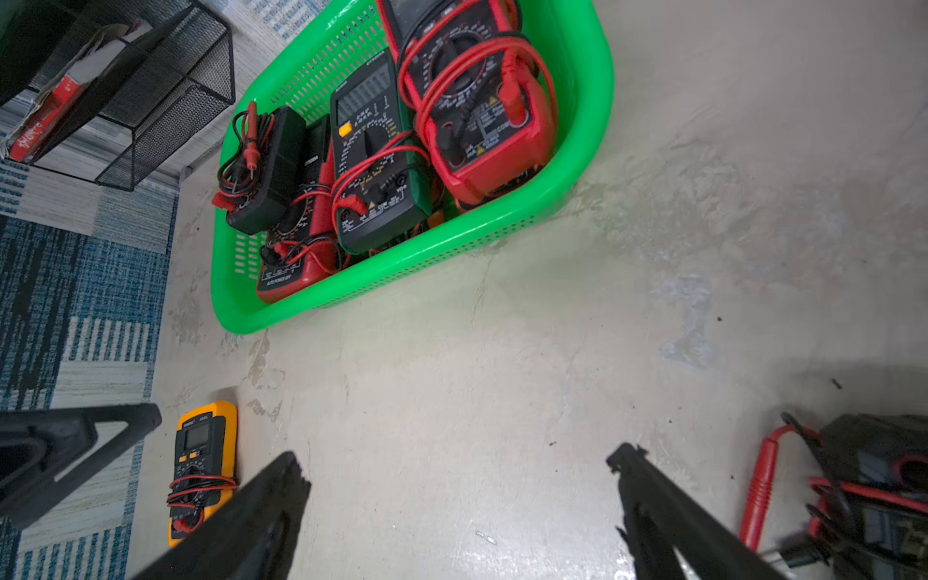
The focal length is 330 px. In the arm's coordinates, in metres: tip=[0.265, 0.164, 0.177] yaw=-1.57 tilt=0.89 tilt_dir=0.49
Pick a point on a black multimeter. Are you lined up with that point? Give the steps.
Black multimeter: pixel (391, 188)
Going straight down, the gripper lands at: (574, 427)
Gap right in the image ≈ -0.097 m
Gap up in the image ≈ 0.156 m
Image right, in the arm's axes = (cos(yaw), sin(yaw)) = (cos(-1.57), sin(-1.57)) = (0.001, -1.000)
Image up, in the arm's axes = (-sin(yaw), cos(yaw)) = (1.000, 0.001)
Move = gap right · image right + gap up · image up = -0.097 · (0.001, -1.000) + 0.156 · (1.000, 0.001) = (0.156, 0.097) m
Target = tip + move = (0.265, 0.164) + (0.156, 0.097) = (0.421, 0.261) m
Distance to move = √(0.156² + 0.097²) = 0.184 m
Lined up (within 0.02 m)? 0.184 ≥ 0.02, so no
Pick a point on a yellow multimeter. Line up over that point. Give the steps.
Yellow multimeter: pixel (204, 484)
Going straight down, the gripper lands at: (574, 427)
Gap right in the image ≈ -0.411 m
Gap up in the image ≈ -0.077 m
Image right, in the arm's axes = (cos(yaw), sin(yaw)) = (cos(-1.57), sin(-1.57)) = (0.001, -1.000)
Image up, in the arm's axes = (-sin(yaw), cos(yaw)) = (1.000, 0.001)
Move = gap right · image right + gap up · image up = -0.411 · (0.001, -1.000) + (-0.077) · (1.000, 0.001) = (-0.077, 0.411) m
Target = tip + move = (0.265, 0.164) + (-0.077, 0.411) = (0.188, 0.575) m
Distance to move = √((-0.077)² + 0.411²) = 0.418 m
Lined up before the move (within 0.02 m)? 0.418 ≥ 0.02, so no
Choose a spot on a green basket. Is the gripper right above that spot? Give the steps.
Green basket: pixel (343, 37)
Going straight down, the gripper lands at: (574, 427)
Gap right in the image ≈ -0.171 m
Gap up in the image ≈ 0.335 m
Image right, in the arm's axes = (cos(yaw), sin(yaw)) = (cos(-1.57), sin(-1.57)) = (0.001, -1.000)
Image up, in the arm's axes = (-sin(yaw), cos(yaw)) = (1.000, 0.001)
Move = gap right · image right + gap up · image up = -0.171 · (0.001, -1.000) + 0.335 · (1.000, 0.001) = (0.335, 0.171) m
Target = tip + move = (0.265, 0.164) + (0.335, 0.171) = (0.600, 0.335) m
Distance to move = √(0.335² + 0.171²) = 0.376 m
Lined up (within 0.02 m)? 0.376 ≥ 0.02, so no
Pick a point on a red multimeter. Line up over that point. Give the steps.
Red multimeter: pixel (469, 61)
Going straight down, the gripper lands at: (574, 427)
Gap right in the image ≈ -0.016 m
Gap up in the image ≈ 0.191 m
Image right, in the arm's axes = (cos(yaw), sin(yaw)) = (cos(-1.57), sin(-1.57)) = (0.001, -1.000)
Image up, in the arm's axes = (-sin(yaw), cos(yaw)) = (1.000, 0.001)
Move = gap right · image right + gap up · image up = -0.016 · (0.001, -1.000) + 0.191 · (1.000, 0.001) = (0.191, 0.016) m
Target = tip + move = (0.265, 0.164) + (0.191, 0.016) = (0.456, 0.180) m
Distance to move = √(0.191² + 0.016²) = 0.192 m
Lined up before the move (within 0.02 m)? 0.192 ≥ 0.02, so no
